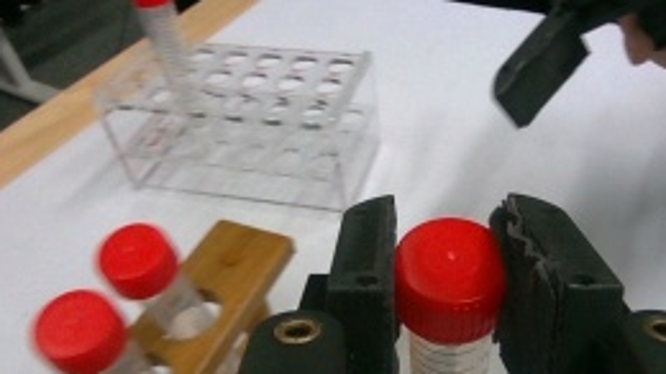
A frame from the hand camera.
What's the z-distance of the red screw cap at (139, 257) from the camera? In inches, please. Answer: About 6.1 inches.
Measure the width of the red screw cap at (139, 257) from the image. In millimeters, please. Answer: roughly 18 millimeters
